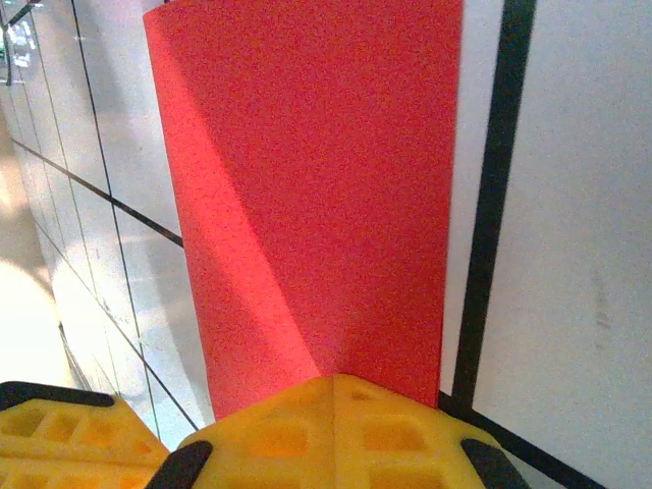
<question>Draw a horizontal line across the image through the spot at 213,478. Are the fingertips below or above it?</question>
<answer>Above</answer>
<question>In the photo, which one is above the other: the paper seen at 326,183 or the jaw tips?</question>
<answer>The paper seen at 326,183</answer>
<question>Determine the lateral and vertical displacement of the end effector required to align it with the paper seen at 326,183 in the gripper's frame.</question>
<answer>Left by 0.2 centimeters and up by 5.1 centimeters</answer>
